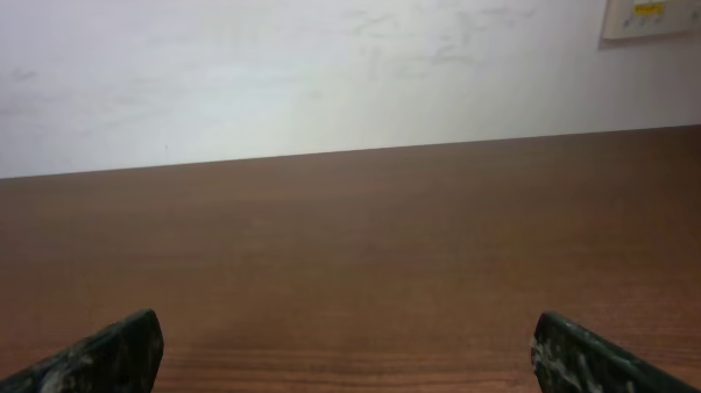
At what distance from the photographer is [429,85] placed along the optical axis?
1.906 ft

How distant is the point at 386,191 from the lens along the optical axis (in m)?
0.510

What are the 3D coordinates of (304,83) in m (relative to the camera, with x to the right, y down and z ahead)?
(-0.071, -0.175, 0.584)

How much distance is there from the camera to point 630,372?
2.55 inches

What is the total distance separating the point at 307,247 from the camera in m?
0.416

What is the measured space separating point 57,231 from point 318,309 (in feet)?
1.322

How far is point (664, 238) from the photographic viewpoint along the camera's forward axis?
1.224ft

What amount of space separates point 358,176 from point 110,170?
1.488ft

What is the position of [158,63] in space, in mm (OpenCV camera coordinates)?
(-294, -205, 575)

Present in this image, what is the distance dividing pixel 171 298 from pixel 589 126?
64.2 centimetres

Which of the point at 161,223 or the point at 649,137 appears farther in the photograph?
the point at 649,137

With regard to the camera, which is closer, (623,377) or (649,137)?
(623,377)

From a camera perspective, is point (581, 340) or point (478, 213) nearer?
point (581, 340)

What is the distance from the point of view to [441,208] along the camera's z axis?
460 mm

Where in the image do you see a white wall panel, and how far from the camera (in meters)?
(664, 13), 0.525 meters

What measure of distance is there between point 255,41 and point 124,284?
14.78 inches

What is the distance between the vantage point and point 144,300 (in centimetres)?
36.4

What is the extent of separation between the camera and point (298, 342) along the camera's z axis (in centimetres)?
30.5
